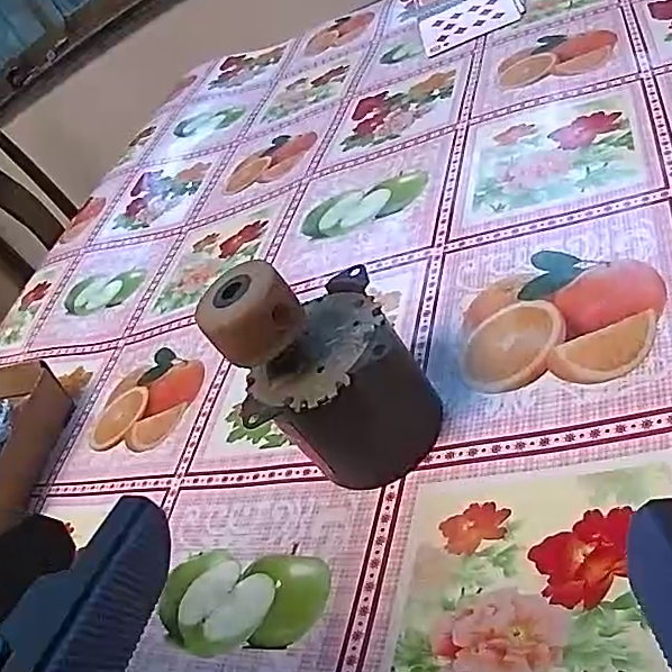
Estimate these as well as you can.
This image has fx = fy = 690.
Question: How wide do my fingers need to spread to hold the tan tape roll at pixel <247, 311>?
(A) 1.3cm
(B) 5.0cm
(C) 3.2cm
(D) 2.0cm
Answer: C

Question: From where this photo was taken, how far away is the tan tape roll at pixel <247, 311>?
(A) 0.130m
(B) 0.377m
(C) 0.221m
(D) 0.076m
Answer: C

